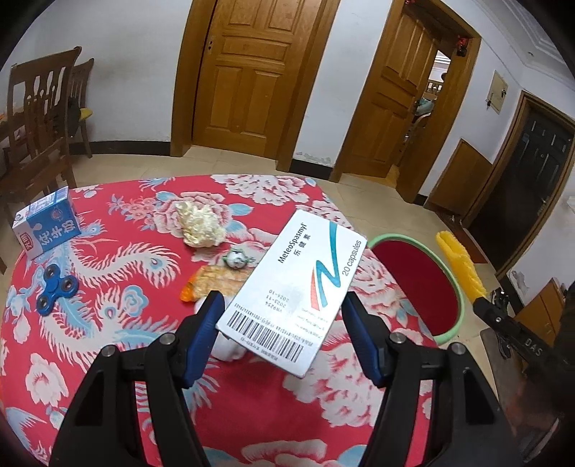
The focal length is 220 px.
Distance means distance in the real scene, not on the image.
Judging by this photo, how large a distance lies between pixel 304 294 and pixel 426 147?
7.598 feet

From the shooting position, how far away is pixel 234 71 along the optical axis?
1.356m

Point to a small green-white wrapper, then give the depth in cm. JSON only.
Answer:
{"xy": [235, 258], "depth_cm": 21.8}

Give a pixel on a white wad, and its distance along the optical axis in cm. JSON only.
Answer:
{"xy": [230, 348], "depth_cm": 16.4}

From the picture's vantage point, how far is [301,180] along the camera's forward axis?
1.524ft

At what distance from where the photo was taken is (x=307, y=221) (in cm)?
13.5

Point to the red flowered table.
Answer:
(90, 320)

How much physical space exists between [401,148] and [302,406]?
319.1 centimetres

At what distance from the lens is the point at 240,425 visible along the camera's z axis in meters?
0.131

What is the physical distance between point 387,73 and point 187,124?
1791mm

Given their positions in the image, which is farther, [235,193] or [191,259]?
[235,193]

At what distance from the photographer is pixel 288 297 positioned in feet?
0.349

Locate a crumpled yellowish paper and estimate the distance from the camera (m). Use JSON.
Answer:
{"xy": [199, 226], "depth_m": 0.244}

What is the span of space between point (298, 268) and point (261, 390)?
0.129m

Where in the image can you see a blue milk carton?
(47, 230)

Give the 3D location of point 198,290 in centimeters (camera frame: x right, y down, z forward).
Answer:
(-8.5, 5.2, 20.1)

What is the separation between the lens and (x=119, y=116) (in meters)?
1.220

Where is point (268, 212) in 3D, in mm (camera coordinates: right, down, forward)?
(-27, -40, 350)

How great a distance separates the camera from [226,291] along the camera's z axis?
20.6 cm

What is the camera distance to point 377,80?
1.236 meters

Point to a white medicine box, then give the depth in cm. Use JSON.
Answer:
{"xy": [298, 287], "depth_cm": 10.9}

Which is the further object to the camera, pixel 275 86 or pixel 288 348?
pixel 275 86

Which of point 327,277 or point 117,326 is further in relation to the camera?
point 117,326
